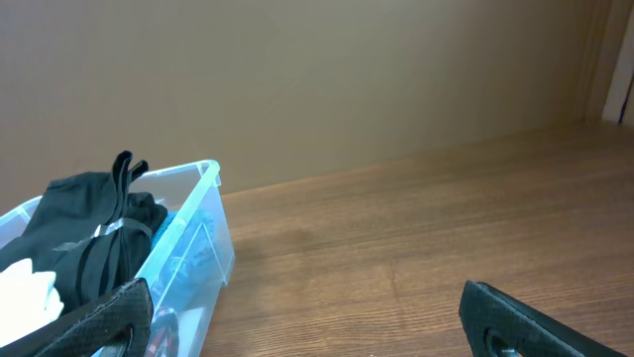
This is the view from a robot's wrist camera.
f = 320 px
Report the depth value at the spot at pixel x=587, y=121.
61.7 centimeters.

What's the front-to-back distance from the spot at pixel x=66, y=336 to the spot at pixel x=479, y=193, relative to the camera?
40.6 centimeters.

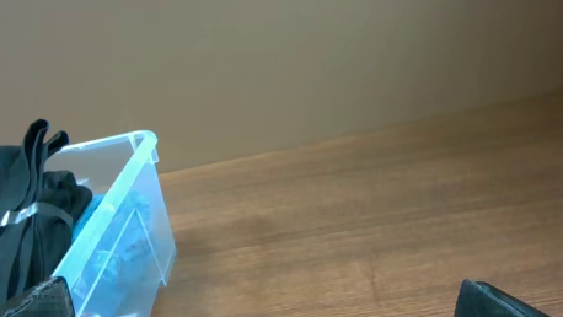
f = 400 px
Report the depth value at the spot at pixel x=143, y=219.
36.5 centimeters.

